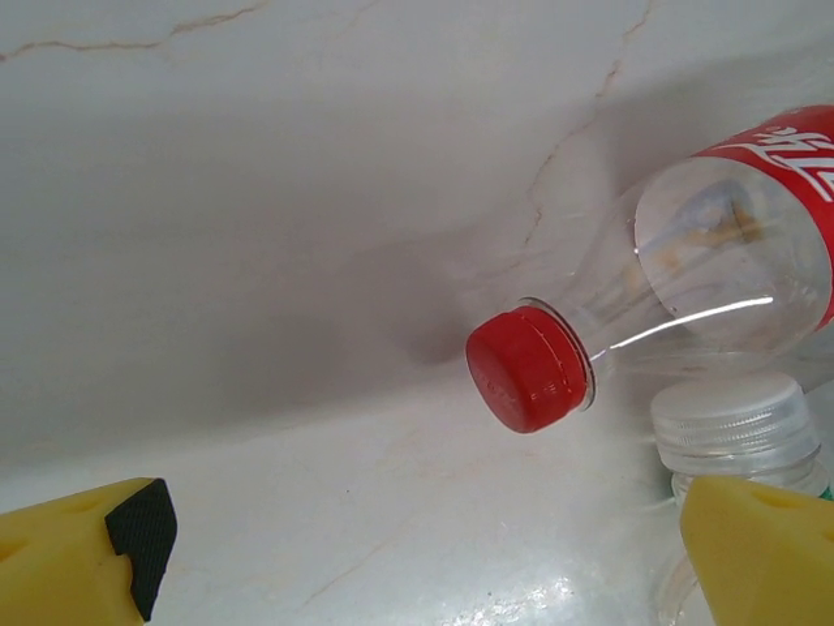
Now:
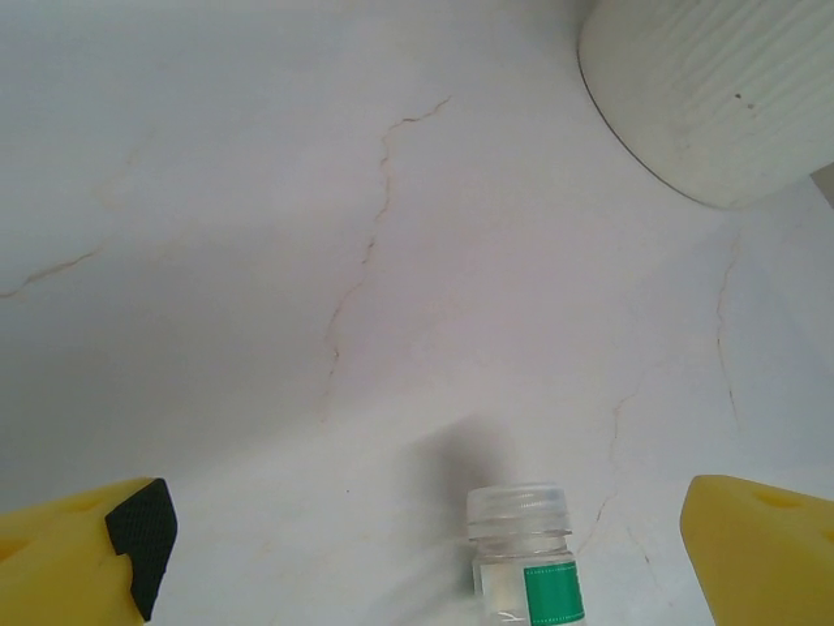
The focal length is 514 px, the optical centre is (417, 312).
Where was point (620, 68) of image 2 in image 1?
out of view
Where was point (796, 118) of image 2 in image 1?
out of view
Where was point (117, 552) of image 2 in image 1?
on the gripper
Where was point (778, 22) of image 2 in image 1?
out of view
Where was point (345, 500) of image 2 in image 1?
hidden
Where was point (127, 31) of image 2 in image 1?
out of view
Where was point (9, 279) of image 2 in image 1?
[153, 24]
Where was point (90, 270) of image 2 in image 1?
[250, 31]
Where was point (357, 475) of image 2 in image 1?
hidden
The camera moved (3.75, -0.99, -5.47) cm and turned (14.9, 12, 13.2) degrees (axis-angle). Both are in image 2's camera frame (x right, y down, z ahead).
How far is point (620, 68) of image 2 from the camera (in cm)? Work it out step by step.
In image 1: out of view, so can't triangulate
Depth ≈ 36.5 cm
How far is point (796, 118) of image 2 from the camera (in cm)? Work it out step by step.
In image 1: out of view, so can't triangulate
Depth ≈ 32.2 cm
